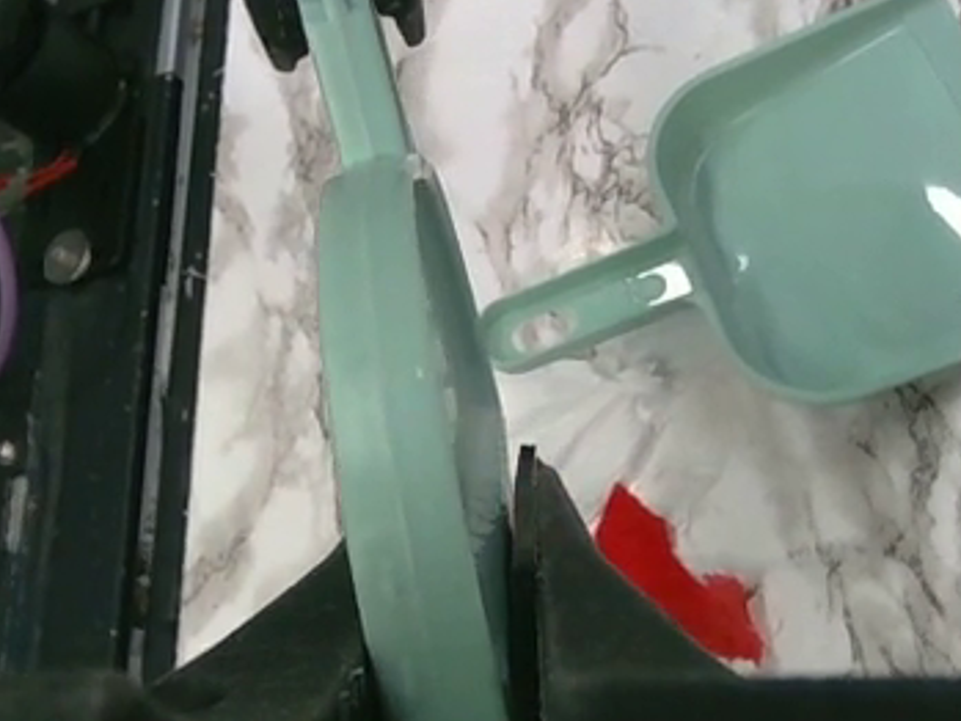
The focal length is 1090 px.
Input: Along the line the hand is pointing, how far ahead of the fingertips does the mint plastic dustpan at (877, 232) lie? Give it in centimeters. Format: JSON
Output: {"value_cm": 19.8}
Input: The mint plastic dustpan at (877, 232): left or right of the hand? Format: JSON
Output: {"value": "right"}
